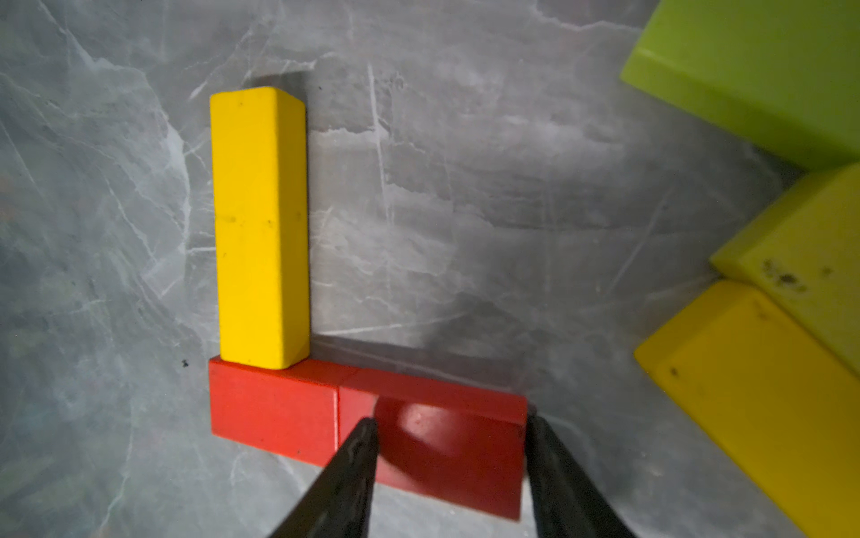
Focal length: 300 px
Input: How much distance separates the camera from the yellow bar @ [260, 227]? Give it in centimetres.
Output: 10.4 cm
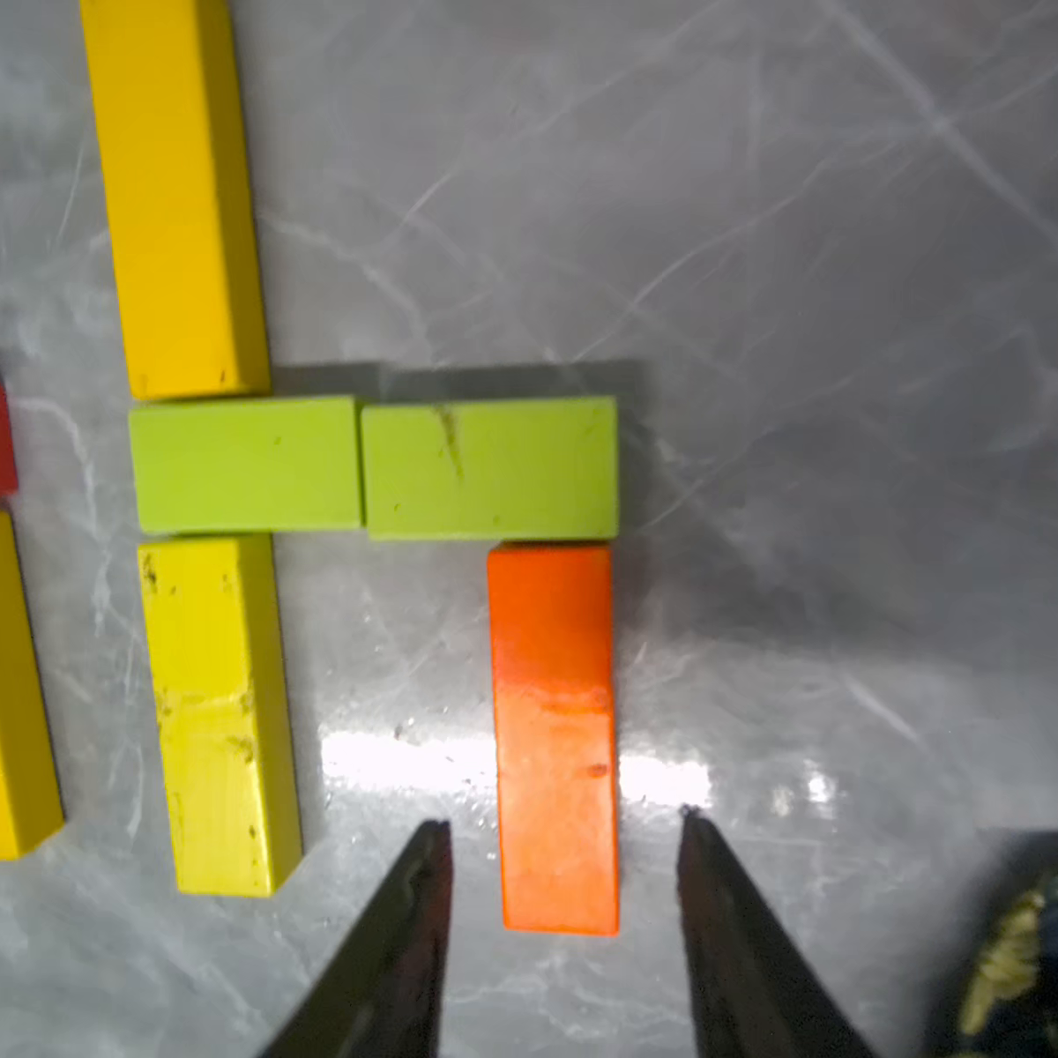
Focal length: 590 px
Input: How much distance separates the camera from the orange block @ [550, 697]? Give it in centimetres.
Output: 14.1 cm
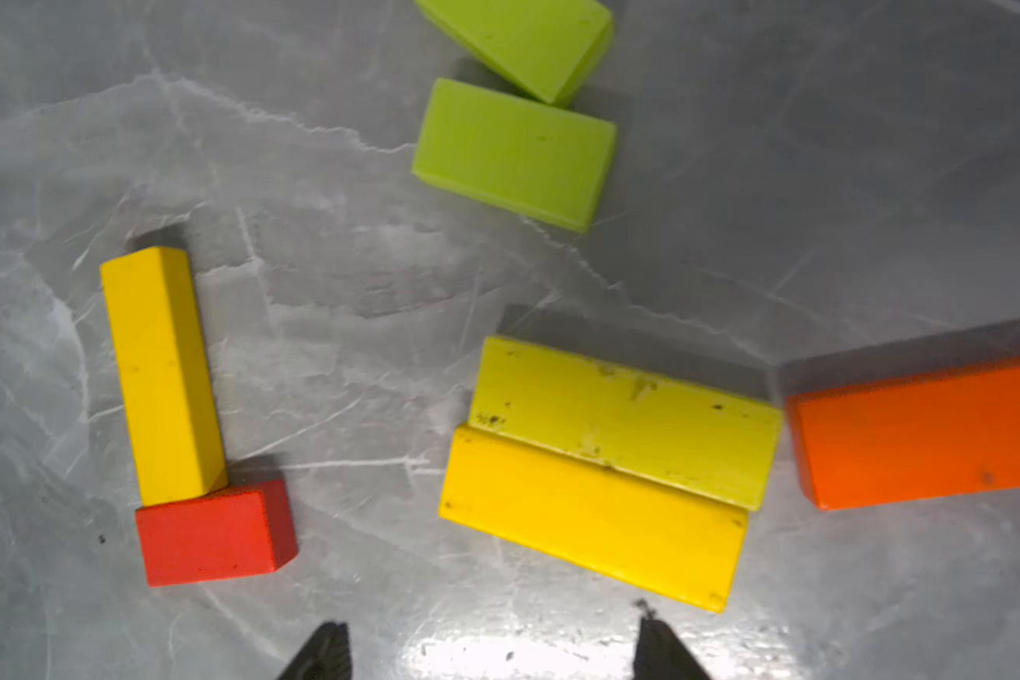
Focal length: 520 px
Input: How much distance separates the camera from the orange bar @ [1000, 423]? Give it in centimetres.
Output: 13.5 cm
